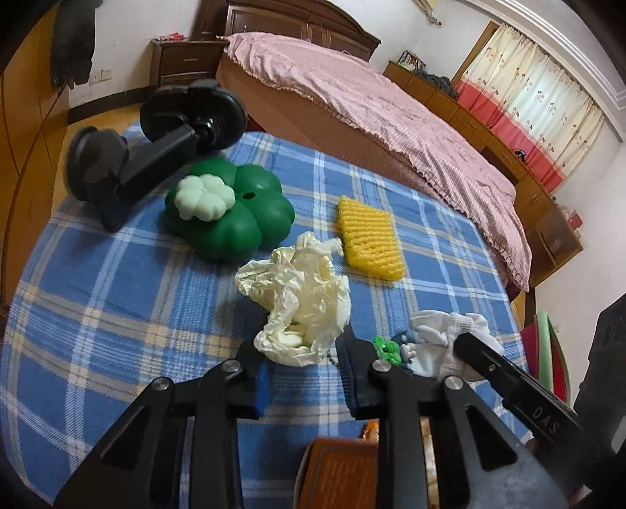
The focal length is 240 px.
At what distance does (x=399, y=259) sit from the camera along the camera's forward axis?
0.649 ft

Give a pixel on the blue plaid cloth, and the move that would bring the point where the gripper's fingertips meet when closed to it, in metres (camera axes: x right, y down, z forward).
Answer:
[117,282], offset (-0.122, -0.020, -0.014)

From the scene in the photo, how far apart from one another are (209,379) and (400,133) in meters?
0.905

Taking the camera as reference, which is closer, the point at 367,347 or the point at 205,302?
the point at 367,347

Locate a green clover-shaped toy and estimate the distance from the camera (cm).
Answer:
(231, 212), 14.4 cm

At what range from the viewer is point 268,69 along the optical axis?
0.899 meters

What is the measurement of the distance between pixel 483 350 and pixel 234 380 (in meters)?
0.153

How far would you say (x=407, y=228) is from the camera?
26.1cm

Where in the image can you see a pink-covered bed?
(391,110)

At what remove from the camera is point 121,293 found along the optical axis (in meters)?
0.114

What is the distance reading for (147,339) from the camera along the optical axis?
10.8 cm

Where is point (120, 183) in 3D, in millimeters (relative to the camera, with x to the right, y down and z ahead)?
(-120, -48, 112)

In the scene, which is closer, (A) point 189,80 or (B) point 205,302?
(B) point 205,302

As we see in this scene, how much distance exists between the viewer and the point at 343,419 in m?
0.122

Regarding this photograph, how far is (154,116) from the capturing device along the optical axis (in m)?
0.157

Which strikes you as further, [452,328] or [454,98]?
[454,98]

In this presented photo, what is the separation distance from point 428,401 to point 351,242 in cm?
14.4

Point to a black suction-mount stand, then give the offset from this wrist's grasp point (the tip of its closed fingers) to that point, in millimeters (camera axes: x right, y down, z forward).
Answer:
(157, 149), offset (-108, -112, 1)

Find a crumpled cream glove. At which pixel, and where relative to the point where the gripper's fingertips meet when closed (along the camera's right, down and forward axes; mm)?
(301, 302), offset (-3, -18, -36)

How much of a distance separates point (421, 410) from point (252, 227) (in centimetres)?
13.5

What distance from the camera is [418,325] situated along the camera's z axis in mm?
158

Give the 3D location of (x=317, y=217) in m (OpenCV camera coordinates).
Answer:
(0.006, -0.037, 0.212)
